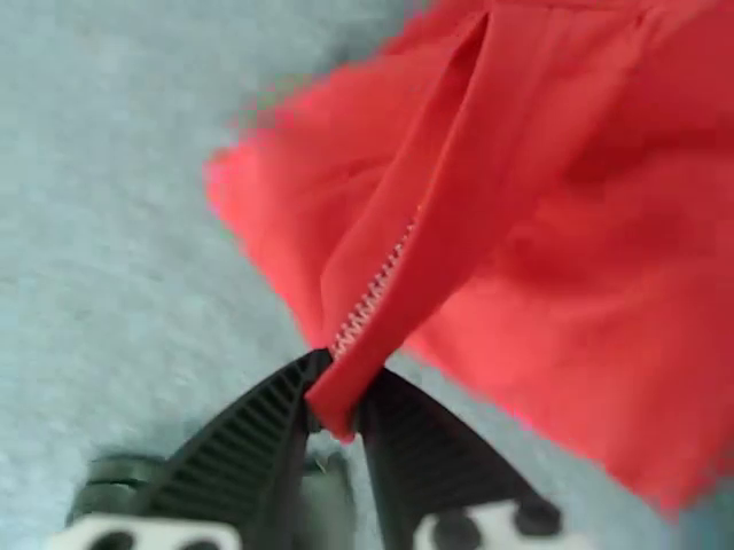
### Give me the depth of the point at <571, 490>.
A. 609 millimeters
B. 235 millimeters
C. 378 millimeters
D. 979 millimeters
B

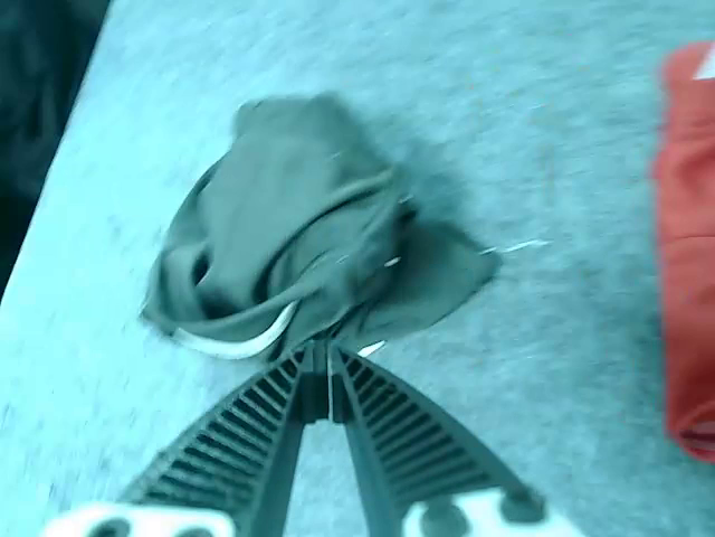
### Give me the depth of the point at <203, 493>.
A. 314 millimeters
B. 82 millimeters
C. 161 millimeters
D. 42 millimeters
B

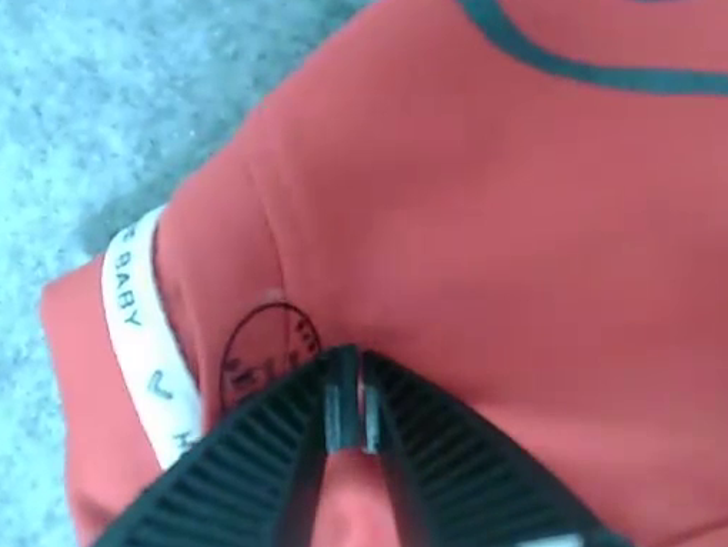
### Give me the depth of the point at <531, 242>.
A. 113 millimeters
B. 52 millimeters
A

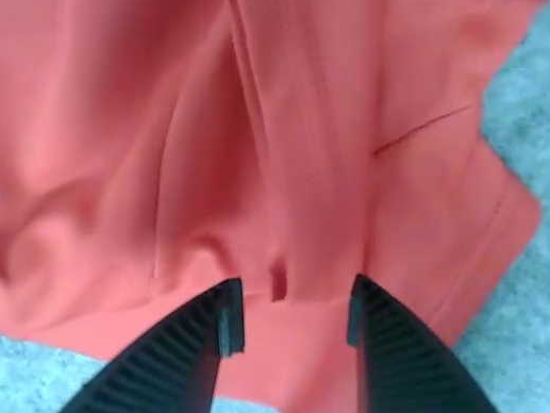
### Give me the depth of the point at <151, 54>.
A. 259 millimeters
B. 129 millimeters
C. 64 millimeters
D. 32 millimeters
B

